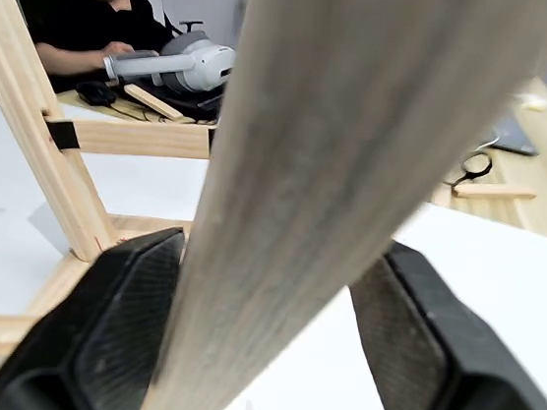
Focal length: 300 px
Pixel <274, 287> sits 6 cm from the camera.
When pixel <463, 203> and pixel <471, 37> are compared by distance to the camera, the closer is pixel <471, 37>.
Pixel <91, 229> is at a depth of 24 cm.
